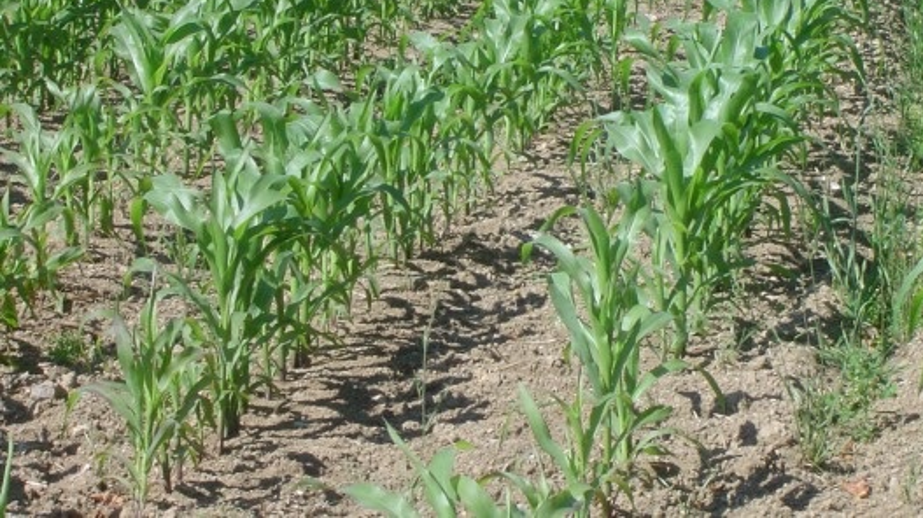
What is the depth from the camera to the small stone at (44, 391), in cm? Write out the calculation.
Edges: (29, 397), (63, 388)
Physical span parallel to the image plane ≈ 8.7 cm
Span in pixels = √((63 - 29)² + (397 - 388)²) = 35 px
Focal length ≈ 1710 px
Distance = focal length · physical span / span in pixels = 1710 · 8.7 / 35 = 425.1 cm
